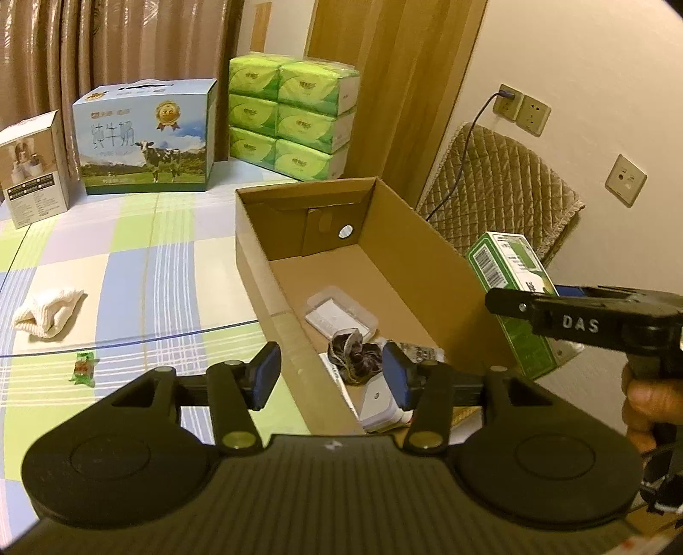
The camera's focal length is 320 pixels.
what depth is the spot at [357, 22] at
55.4 centimeters.
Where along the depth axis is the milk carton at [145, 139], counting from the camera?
46.3 centimeters.
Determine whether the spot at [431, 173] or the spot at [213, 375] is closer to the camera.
The spot at [213, 375].
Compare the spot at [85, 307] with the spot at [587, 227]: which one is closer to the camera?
The spot at [85, 307].
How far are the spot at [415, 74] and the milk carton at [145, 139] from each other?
67.2 centimeters.
